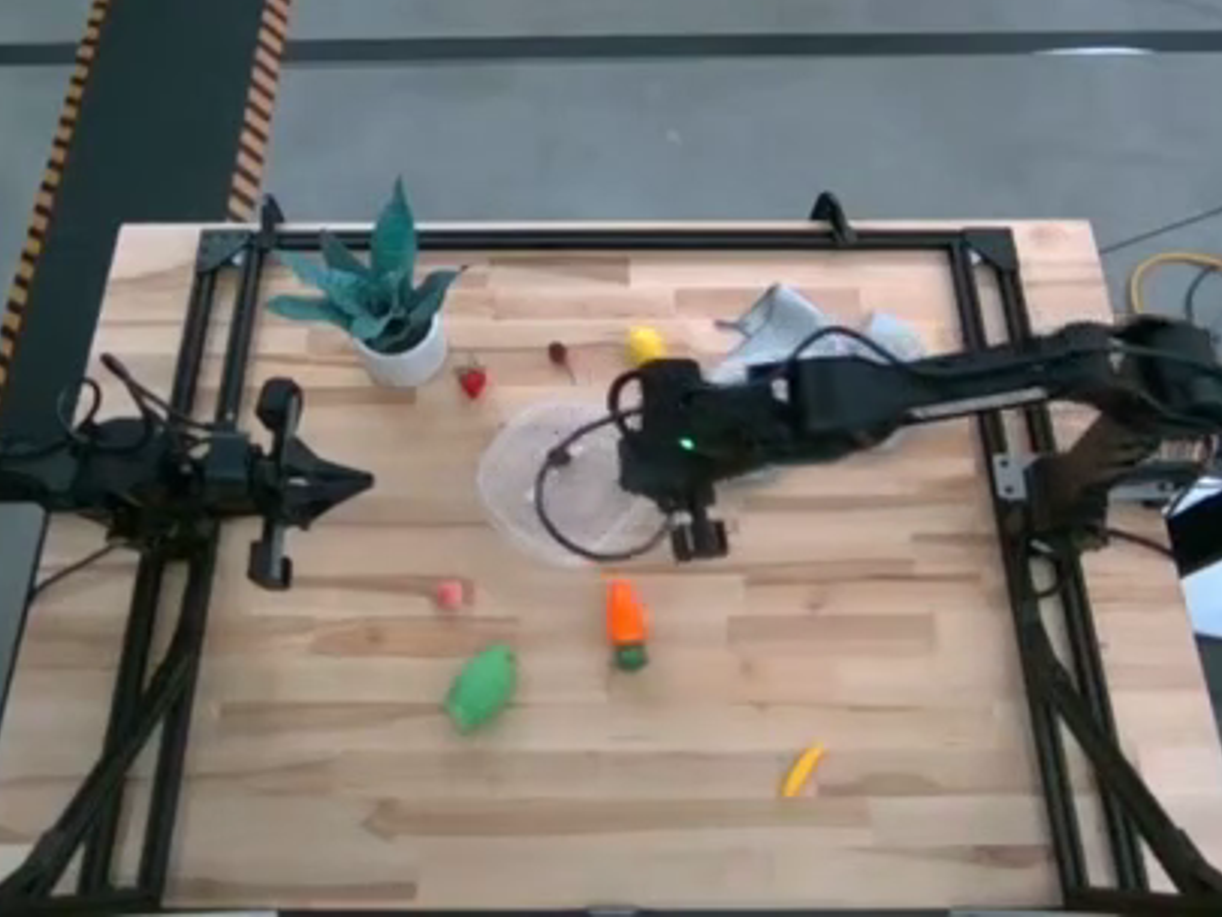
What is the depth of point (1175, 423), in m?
0.660
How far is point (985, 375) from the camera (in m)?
0.687
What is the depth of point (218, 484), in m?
0.787
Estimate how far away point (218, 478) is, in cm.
78.6
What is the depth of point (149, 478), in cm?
79.3
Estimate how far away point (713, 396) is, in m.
0.722
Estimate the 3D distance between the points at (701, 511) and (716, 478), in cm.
4.3
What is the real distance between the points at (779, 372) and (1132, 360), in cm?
25.8
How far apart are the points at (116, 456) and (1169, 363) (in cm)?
80.5
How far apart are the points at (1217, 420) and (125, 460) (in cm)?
82.0
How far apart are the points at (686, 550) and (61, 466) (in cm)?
56.5
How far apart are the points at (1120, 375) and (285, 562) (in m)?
0.689
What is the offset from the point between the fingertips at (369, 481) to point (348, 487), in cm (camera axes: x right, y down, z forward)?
-1.7, 0.4, -1.0
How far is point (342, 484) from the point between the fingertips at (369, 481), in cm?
2.4
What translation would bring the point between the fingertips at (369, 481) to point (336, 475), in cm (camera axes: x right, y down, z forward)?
-2.8, -0.6, -0.7
